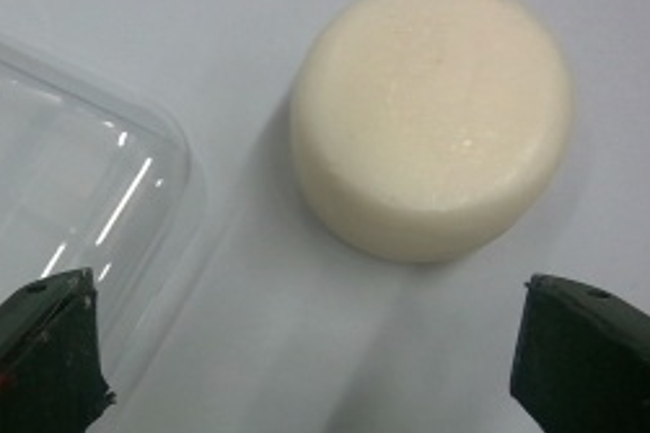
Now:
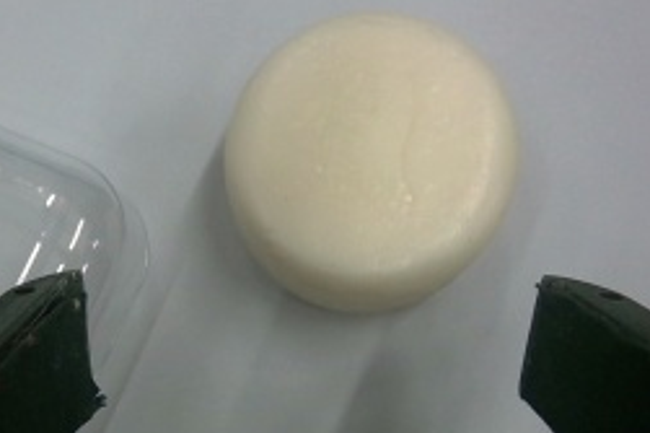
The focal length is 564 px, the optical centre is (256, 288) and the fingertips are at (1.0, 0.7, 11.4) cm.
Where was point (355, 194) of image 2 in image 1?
[418, 134]
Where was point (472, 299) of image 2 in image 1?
[517, 263]
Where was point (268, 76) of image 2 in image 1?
[341, 25]
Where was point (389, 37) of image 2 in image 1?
out of view
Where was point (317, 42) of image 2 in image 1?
out of view
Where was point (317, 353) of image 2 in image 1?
[361, 303]
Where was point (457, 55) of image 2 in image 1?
[520, 18]
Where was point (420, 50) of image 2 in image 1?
[486, 12]
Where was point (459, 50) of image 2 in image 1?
[522, 14]
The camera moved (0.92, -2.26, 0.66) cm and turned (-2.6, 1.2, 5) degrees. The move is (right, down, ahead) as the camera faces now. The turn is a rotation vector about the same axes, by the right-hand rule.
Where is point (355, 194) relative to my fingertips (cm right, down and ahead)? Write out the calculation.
Same point in image 1: (418, 134)
Lens distortion: small
Corrected for the turn = (418, 134) rotated by (2.6, -1.2, -5) degrees = (392, 94)
Disparity in y = 94 - 194 = -100 px
Pixels from centre = 94 - 288 = -194 px
Depth = (focal length × move down - pixels from centre × move ahead) / disparity = (564 × (-2.26) - (-194) × 0.66) / (-100) = (-1274.64 - (-128.04)) / (-100) = -1146.6 / (-100) = 11.5 cm
Right of the camera = (x - centre x) × depth / focal length = (355 - 256) × 11.5 / 564 = 2.0 cm
Down from the camera = (y - centre y) × depth / focal length = (194 - 288) × 11.5 / 564 = -1.9 cm
From the fingertips = (right, down, depth) - fingertips = (2.0, -1.9, 11.5) - (1.0, 0.7, 11.4) = (1.0, -2.6, 0.1) cm
If I closed now, would that point be between the fingertips? no
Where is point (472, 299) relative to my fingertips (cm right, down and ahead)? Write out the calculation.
Same point in image 1: (517, 263)
Lens distortion: small
Corrected for the turn = (517, 263) rotated by (2.6, -1.2, -5) degrees = (500, 216)
Disparity in y = 216 - 299 = -83 px
Pixels from centre = 216 - 288 = -72 px
Depth = (focal length × move down - pixels from centre × move ahead) / disparity = (564 × (-2.26) - (-72) × 0.66) / (-83) = (-1274.64 - (-47.52)) / (-83) = -1227.12 / (-83) = 14.8 cm
Right of the camera = (x - centre x) × depth / focal length = (472 - 256) × 14.8 / 564 = 5.7 cm
Down from the camera = (y - centre y) × depth / focal length = (299 - 288) × 14.8 / 564 = 0.3 cm
From the fingertips = (right, down, depth) - fingertips = (5.7, 0.3, 14.8) - (1.0, 0.7, 11.4) = (4.7, -0.4, 3.4) cm
If I closed now, would that point be between the fingertips? no
